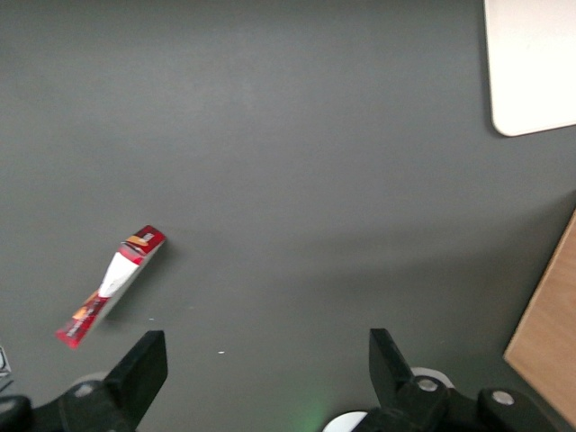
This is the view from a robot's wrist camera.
> Guess how far the surface at (490, 115) is from the lens. In cm, please. No need to be exact.
58 centimetres
> which one is more distant the surface at (215, 240) or the red cookie box
It may not be in the frame, in which case answer None.
the surface at (215, 240)
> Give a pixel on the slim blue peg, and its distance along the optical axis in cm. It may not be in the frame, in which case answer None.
None
